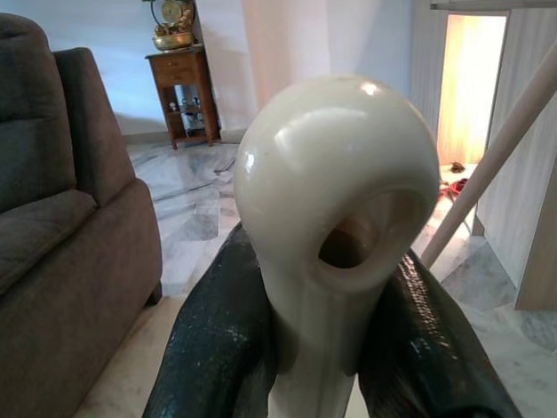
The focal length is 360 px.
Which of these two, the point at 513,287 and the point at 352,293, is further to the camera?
the point at 513,287

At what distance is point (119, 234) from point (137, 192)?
0.481ft

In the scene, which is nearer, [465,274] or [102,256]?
[102,256]

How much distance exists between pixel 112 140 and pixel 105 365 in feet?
1.949

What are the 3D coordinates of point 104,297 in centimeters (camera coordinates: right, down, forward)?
(-42.6, 21.7, 89.0)

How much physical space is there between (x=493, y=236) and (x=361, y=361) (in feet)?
4.147

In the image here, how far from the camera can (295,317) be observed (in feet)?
0.206

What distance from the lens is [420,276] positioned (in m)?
0.072

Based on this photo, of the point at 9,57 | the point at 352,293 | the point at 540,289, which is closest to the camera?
the point at 352,293

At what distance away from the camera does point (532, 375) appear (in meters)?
0.838

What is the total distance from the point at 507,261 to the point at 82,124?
1.220 meters

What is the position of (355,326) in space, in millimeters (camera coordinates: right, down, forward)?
(14, 21, 65)

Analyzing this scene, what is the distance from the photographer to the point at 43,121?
2.647 ft

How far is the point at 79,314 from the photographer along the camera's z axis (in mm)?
819

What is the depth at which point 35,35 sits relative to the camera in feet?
2.642

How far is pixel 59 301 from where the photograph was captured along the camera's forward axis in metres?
0.782

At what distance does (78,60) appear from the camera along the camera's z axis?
0.882m

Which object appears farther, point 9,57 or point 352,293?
point 9,57

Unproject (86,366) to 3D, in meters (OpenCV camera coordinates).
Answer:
(-0.445, 0.366, 0.842)

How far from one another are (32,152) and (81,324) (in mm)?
398

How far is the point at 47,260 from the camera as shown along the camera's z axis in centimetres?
77.2

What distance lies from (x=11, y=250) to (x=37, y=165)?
0.195 meters

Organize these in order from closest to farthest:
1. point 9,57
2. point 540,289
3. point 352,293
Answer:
point 352,293 < point 9,57 < point 540,289
